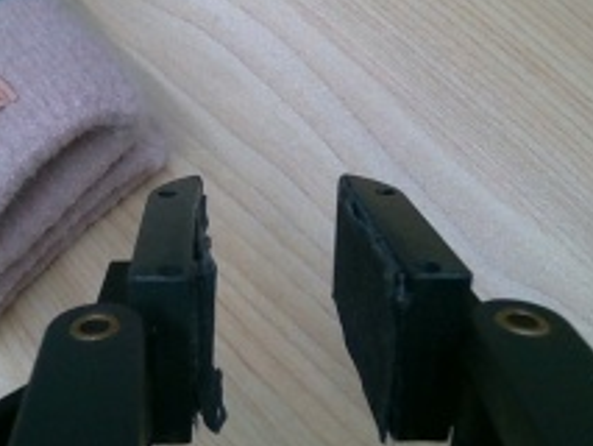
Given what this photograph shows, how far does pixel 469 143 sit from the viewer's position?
0.604 ft

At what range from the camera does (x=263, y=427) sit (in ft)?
0.523

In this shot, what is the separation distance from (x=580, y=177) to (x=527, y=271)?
3.3 cm

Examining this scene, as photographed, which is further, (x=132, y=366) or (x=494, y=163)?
(x=494, y=163)

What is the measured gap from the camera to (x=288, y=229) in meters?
0.172

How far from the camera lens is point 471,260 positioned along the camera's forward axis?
0.578ft

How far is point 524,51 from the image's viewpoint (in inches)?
7.62

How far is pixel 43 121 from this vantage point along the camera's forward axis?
128mm

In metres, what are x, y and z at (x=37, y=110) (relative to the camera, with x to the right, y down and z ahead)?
(-0.058, -0.025, 0.129)

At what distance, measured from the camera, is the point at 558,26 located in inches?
7.75

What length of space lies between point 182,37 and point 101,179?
0.057 metres

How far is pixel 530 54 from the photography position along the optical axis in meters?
0.193

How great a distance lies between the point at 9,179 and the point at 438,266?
0.094m

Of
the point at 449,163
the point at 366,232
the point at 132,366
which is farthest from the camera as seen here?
the point at 449,163

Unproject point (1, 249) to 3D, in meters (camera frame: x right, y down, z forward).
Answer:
(-0.069, 0.006, 0.134)

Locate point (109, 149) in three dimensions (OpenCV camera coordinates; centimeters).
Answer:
(-4.6, -1.8, 14.5)

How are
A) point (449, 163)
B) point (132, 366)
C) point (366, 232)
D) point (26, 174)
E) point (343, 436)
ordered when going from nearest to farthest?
1. point (132, 366)
2. point (366, 232)
3. point (26, 174)
4. point (343, 436)
5. point (449, 163)

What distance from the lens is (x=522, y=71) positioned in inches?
7.55

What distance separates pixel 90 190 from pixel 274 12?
3.23 inches

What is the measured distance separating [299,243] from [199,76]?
0.193ft

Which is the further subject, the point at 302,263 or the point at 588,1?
the point at 588,1

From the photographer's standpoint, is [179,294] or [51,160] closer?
[179,294]
